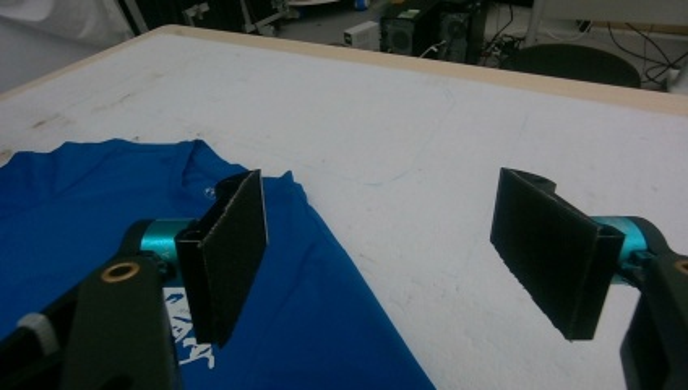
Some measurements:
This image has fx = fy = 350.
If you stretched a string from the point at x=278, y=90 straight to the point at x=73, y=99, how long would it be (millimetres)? 304 mm.
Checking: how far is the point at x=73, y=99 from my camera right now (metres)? 0.492 m.
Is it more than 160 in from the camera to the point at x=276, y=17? No.
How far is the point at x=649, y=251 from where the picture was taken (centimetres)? 7.2 cm.
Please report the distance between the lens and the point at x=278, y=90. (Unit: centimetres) 43.5 cm.
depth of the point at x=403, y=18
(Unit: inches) 58.4 in.
